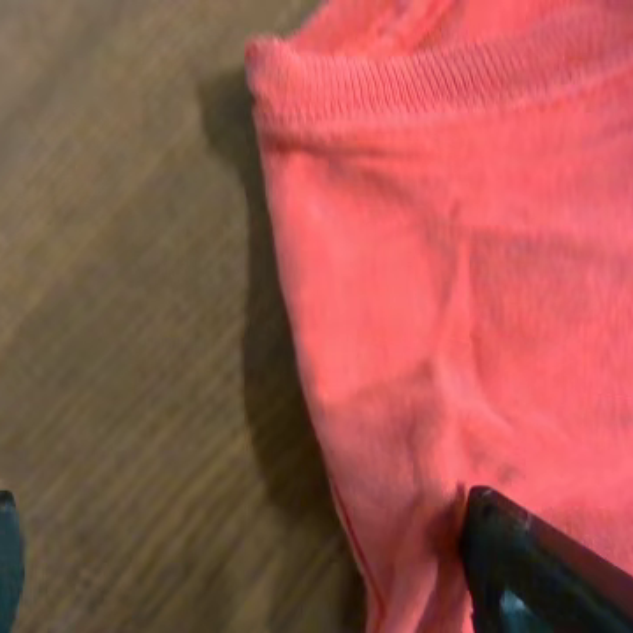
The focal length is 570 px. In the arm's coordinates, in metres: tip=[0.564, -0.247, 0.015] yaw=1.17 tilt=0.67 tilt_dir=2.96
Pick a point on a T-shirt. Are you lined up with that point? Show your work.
T-shirt: pixel (535, 152)
Where the gripper would land, going straight down: (259, 504)
Gap right in the picture ≈ 0.058 m
Gap up in the picture ≈ 0.071 m
Picture right, in the arm's axes = (cos(yaw), sin(yaw)) = (cos(1.17), sin(1.17)) = (0.390, 0.921)
Picture up, in the arm's axes = (-sin(yaw), cos(yaw)) = (-0.921, 0.390)
Move = gap right * picture right + gap up * picture up = 0.058 * (0.390, 0.921) + 0.071 * (-0.921, 0.390) = (-0.043, 0.081) m
Goal = tip + move = (0.564, -0.247) + (-0.043, 0.081) = (0.521, -0.166) m
Distance to move = sqrt((-0.043)^2 + 0.081^2) = 0.092 m
Lined up (within 0.02 m)? 0.092 >= 0.02, so no
